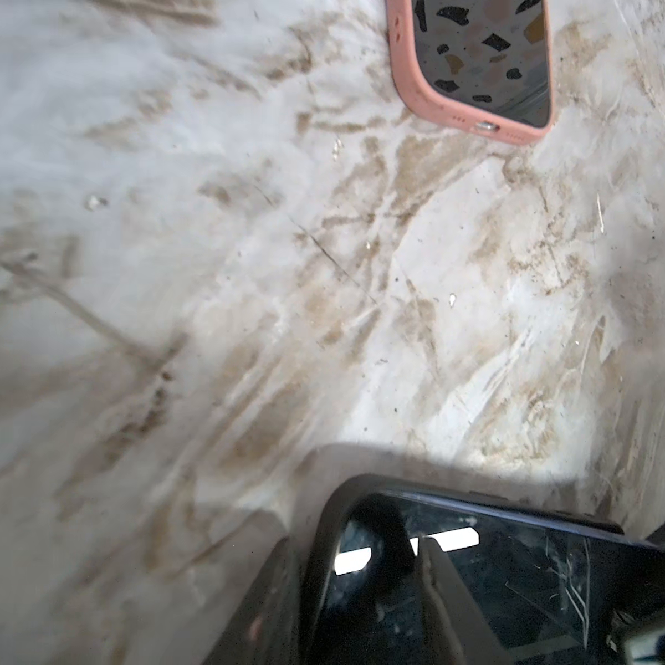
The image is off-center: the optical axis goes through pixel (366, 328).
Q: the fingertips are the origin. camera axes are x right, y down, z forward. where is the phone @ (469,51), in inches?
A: (1.5, -5.8, 1.3)
